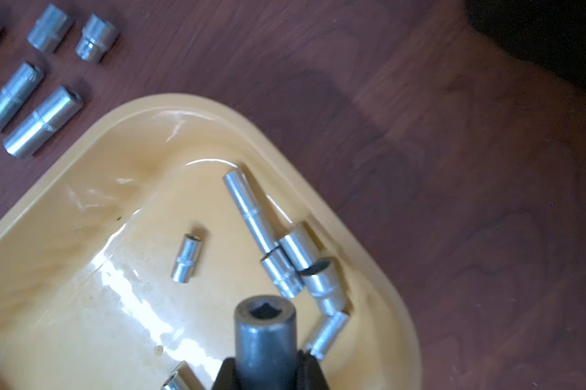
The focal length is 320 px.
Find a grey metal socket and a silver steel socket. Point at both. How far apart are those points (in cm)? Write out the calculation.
Grey metal socket: pixel (47, 119), depth ≈ 18.3 cm
Silver steel socket: pixel (98, 34), depth ≈ 18.1 cm
Difference across the image ≈ 5.4 cm
Depth difference = 18.3 - 18.1 = 0.2 cm
Distance = √(difference across the image² + depth difference²) = √(5.4² + 0.2²) = 5.4 cm
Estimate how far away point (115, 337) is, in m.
0.189
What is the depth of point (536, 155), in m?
0.174
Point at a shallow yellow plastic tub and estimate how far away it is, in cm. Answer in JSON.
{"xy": [9, 388], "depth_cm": 19.3}
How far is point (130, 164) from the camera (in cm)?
16.3
